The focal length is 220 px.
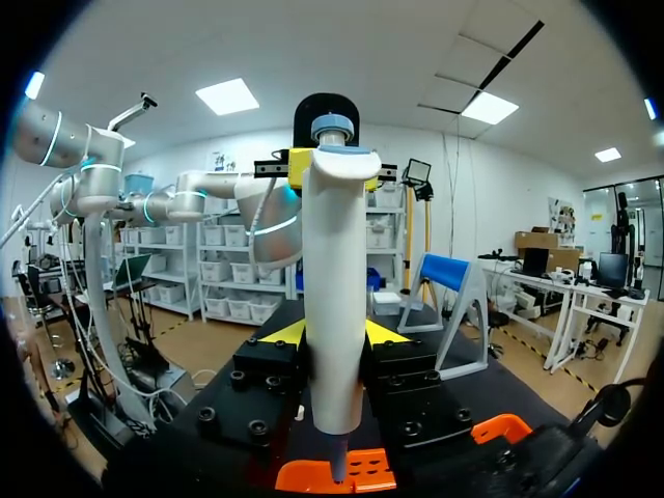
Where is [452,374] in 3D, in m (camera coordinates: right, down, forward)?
(0.262, 0.296, 0.377)

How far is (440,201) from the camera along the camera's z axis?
2.677 metres

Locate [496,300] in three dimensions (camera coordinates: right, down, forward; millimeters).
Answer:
(2134, 769, 2280)

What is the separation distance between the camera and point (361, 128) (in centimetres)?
269.6

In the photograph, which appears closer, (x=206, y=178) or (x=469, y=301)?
(x=469, y=301)

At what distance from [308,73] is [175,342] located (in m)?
2.974

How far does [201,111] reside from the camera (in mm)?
2016

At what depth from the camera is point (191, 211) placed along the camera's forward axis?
0.635 meters

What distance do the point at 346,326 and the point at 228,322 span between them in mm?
2809

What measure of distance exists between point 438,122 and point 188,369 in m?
3.894

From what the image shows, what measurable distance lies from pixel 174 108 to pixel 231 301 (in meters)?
2.496

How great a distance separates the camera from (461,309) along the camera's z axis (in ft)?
1.231

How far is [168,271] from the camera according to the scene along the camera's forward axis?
260.9 cm

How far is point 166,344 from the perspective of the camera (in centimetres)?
152.2

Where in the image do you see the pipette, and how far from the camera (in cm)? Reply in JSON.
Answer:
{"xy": [332, 280], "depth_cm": 8.5}

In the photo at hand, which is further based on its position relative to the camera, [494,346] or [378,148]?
[378,148]

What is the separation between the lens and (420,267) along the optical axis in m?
0.657

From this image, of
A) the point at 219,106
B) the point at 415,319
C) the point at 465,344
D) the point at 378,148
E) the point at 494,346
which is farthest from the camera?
the point at 378,148
